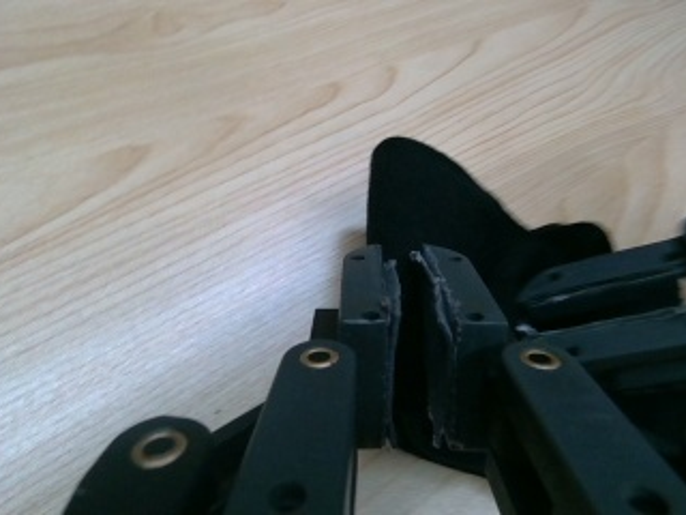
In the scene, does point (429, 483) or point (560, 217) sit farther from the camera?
point (560, 217)

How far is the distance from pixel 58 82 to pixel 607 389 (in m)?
0.19

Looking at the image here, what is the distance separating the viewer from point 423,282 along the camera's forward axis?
95 millimetres

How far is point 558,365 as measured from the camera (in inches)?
2.57

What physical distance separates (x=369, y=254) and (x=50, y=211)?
9.7 cm

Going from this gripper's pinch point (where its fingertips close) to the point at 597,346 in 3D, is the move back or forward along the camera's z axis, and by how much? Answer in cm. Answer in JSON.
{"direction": "back", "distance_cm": 2.4}

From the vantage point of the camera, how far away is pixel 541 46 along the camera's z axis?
258 millimetres

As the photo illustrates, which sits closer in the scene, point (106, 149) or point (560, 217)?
point (106, 149)

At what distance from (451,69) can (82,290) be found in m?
0.18

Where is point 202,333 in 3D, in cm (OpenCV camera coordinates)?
(-3.8, 2.1, 12.7)

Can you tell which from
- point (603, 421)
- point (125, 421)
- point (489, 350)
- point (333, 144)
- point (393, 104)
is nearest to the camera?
point (603, 421)

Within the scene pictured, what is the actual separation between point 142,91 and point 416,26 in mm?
142

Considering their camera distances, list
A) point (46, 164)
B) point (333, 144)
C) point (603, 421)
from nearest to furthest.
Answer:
point (603, 421)
point (46, 164)
point (333, 144)

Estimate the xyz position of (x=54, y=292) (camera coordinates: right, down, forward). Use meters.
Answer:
(-0.076, 0.009, 0.123)

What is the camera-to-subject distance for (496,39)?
0.817 feet

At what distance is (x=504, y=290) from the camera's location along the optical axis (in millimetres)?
121

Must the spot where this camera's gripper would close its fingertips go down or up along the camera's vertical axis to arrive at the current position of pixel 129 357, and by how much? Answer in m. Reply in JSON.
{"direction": "down", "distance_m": 0.019}

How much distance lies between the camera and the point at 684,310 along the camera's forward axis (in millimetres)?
86

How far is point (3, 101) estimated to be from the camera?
0.492 feet

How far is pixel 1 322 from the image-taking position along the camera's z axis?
0.12m

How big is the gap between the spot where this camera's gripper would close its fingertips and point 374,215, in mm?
18

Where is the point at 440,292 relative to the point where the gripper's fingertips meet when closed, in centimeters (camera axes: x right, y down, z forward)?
(0.5, 0.0, -2.6)

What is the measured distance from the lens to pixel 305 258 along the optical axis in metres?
0.15

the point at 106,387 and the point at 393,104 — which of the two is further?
the point at 393,104

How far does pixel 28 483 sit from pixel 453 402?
93 mm

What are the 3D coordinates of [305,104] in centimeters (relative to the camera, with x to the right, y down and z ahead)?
(-1.5, -6.1, 18.4)

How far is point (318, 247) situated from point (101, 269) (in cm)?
6.3
